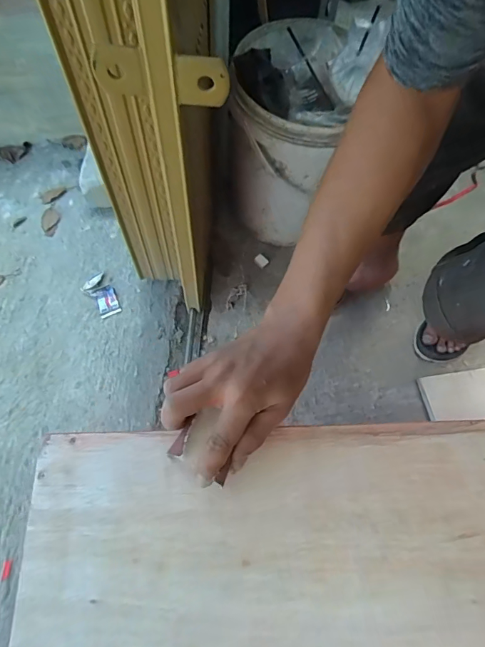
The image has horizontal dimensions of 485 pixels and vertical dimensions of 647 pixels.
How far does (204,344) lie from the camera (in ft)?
2.909

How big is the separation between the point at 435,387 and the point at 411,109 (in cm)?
66.5

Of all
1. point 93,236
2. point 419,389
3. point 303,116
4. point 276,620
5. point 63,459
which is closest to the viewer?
point 276,620

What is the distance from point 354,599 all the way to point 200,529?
13.8 centimetres

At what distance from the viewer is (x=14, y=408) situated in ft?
2.858

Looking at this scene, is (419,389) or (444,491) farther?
(419,389)

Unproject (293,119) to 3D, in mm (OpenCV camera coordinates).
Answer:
(88, -353, 694)

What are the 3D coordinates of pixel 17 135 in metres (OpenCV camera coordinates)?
(-0.671, -0.560, 1.194)

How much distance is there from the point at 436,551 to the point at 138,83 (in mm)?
544

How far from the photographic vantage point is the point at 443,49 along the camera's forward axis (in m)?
0.264

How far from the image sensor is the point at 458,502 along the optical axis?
0.364 metres

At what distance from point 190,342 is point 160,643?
0.641m

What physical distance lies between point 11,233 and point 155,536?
1030 millimetres

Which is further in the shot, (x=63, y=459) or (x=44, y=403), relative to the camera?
(x=44, y=403)

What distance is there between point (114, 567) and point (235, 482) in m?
0.119

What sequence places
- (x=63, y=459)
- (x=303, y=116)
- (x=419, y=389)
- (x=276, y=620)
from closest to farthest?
(x=276, y=620) < (x=63, y=459) < (x=303, y=116) < (x=419, y=389)

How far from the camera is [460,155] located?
1.462ft

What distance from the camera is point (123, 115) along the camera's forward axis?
21.52 inches

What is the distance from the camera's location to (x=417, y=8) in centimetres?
25.7

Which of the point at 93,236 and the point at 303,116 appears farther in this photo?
the point at 93,236

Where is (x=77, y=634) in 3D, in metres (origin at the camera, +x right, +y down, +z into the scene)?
(-0.128, 0.241, 0.309)

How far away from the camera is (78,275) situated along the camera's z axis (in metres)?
1.017

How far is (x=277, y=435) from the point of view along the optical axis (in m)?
0.380
